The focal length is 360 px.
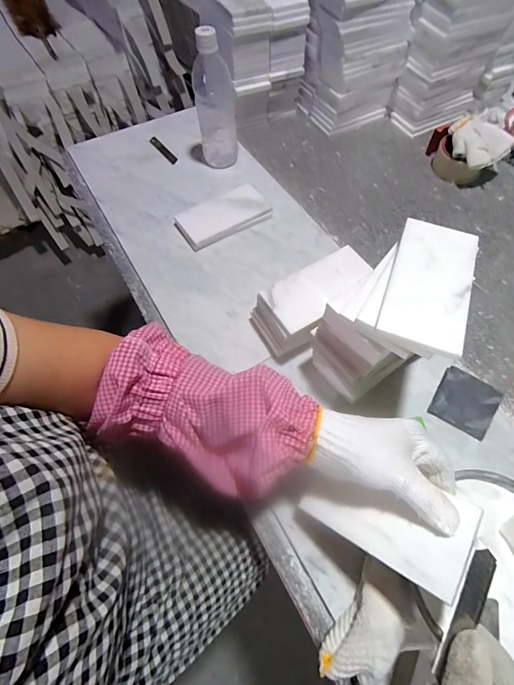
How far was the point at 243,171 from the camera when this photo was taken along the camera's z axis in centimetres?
68.3

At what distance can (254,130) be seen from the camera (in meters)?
0.746

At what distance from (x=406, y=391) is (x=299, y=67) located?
0.679 m

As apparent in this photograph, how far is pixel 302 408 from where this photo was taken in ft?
1.028

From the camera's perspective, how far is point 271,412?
294 mm

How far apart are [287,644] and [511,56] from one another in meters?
1.630

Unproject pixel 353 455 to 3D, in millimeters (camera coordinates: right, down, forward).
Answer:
(81, 93, 294)

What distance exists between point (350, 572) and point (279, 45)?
853mm

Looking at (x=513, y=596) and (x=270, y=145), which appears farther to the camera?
(x=270, y=145)

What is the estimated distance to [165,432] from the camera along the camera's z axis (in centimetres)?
32.1

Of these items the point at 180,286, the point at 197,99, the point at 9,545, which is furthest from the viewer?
the point at 197,99

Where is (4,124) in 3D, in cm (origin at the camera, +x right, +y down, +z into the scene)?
(-104.4, -91.1, 151.3)

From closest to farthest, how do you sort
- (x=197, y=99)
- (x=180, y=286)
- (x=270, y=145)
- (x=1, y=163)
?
(x=180, y=286)
(x=197, y=99)
(x=270, y=145)
(x=1, y=163)

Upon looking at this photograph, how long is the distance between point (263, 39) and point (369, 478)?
0.755 metres

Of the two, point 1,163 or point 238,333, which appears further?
point 1,163

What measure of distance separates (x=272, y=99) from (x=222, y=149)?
0.540 feet

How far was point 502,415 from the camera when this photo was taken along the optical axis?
44.6 cm

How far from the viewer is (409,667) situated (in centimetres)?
33.9

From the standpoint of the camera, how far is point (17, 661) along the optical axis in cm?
17.4

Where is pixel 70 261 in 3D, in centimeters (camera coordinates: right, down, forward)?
(-89.6, -39.7, 176.6)

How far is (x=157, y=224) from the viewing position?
62.5cm

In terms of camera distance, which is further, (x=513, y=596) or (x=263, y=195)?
(x=263, y=195)

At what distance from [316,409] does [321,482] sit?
4.75 inches
